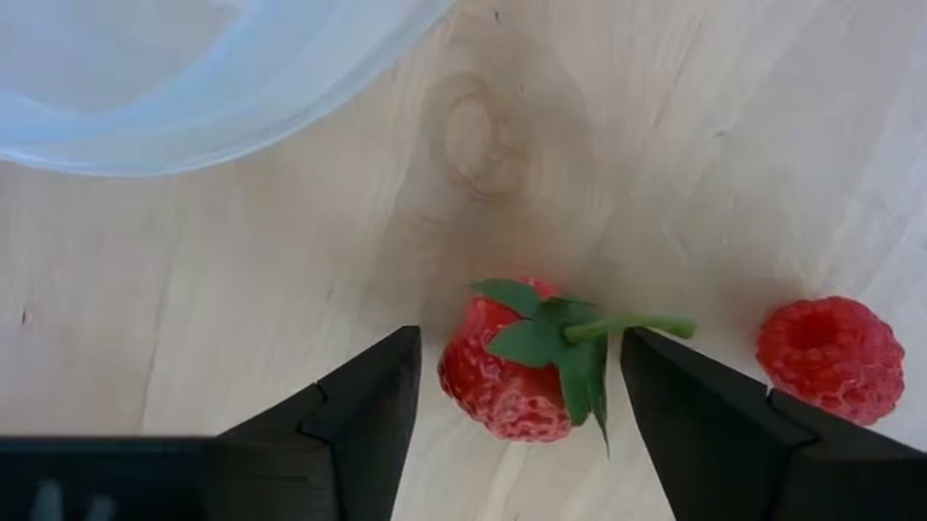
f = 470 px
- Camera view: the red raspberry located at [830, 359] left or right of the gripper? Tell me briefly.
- Going by the photo, right.
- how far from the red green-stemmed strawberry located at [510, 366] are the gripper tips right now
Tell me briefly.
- It's 1.8cm.
